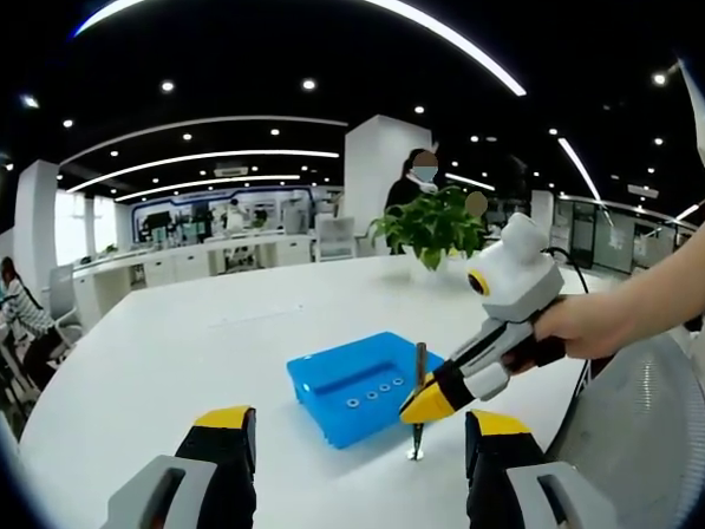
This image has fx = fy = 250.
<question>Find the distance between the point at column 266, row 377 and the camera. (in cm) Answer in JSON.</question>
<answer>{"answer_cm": 33.1}</answer>
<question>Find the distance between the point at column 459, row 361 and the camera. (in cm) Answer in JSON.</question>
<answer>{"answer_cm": 20.0}</answer>
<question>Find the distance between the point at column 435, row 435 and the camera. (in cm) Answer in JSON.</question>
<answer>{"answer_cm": 21.6}</answer>
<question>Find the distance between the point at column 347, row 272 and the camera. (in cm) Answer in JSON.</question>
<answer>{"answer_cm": 103.2}</answer>
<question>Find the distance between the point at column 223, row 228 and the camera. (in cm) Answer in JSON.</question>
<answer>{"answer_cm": 469.7}</answer>
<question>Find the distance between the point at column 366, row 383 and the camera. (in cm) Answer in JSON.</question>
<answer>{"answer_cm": 31.6}</answer>
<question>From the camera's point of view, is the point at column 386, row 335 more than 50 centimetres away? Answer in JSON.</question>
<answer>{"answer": false}</answer>
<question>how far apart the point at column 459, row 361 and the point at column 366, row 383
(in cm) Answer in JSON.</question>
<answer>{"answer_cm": 15.9}</answer>
